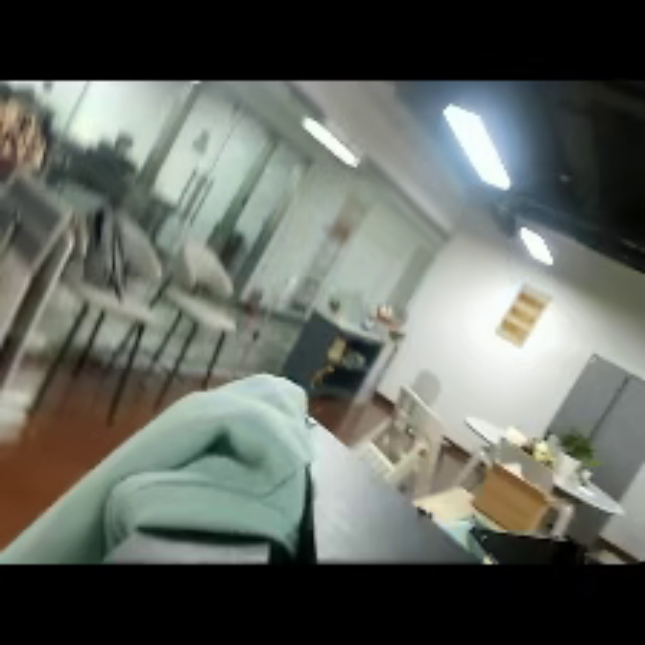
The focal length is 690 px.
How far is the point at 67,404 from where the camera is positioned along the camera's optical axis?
3.654m

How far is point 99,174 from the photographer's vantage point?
3600 mm

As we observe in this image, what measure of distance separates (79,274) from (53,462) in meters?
1.025

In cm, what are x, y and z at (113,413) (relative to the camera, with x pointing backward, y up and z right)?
(-383.4, -44.1, -103.6)

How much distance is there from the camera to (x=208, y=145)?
413.9 cm

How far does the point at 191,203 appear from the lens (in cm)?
424.9

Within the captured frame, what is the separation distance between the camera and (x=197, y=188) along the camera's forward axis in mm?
4223

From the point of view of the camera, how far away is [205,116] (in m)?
4.007

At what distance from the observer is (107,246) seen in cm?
366.0

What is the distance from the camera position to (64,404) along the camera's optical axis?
3.638m

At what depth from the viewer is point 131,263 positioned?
12.930 ft

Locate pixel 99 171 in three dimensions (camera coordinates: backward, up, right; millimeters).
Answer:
(-3592, 845, -1045)

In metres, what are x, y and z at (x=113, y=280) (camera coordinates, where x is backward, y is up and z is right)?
(-3.767, 0.289, -1.017)

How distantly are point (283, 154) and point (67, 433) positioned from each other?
236.3cm
